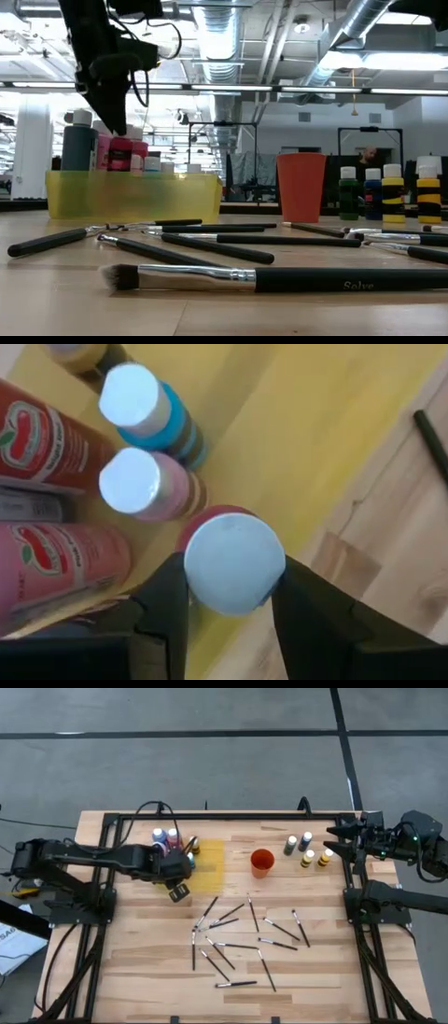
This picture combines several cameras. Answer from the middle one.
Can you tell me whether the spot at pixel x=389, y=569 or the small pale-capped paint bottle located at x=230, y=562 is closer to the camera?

The small pale-capped paint bottle located at x=230, y=562 is nearer the lens.

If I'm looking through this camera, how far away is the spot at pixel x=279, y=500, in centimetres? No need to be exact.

About 23 centimetres from the camera.

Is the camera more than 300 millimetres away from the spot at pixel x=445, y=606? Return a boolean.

false

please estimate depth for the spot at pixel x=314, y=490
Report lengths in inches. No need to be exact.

The depth is 9 inches.

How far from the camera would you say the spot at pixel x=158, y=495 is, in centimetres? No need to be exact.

The camera is 14 centimetres from the spot at pixel x=158, y=495.

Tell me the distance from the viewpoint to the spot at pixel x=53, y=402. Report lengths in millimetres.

It's 255 millimetres away.

